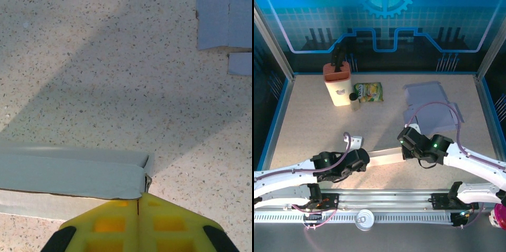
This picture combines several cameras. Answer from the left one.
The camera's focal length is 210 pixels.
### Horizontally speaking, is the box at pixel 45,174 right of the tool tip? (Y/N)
N.

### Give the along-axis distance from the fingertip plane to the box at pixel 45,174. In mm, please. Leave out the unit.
21

